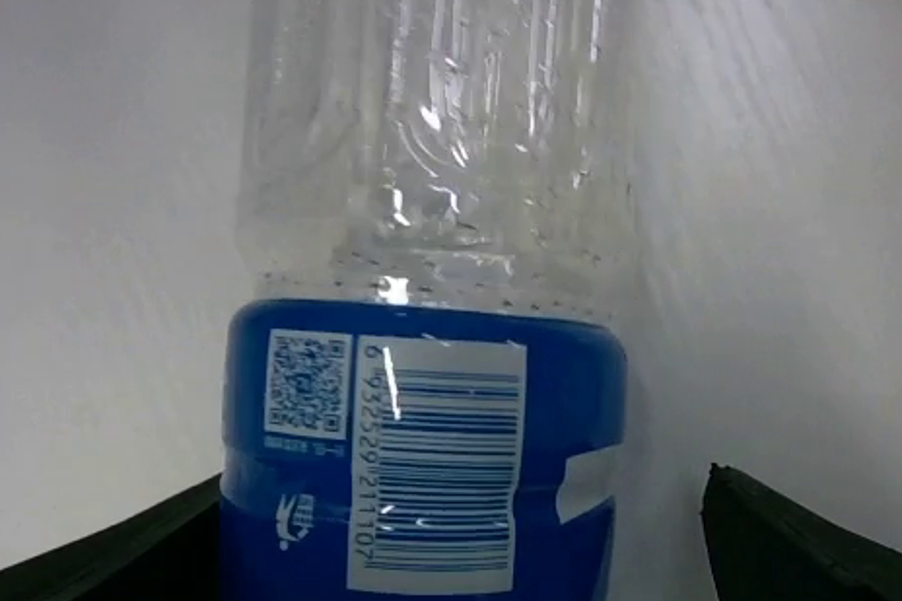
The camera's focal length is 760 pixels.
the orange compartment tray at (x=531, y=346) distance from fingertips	No orange compartment tray visible.
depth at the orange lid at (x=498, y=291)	Not in the image.
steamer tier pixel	Not in the image.
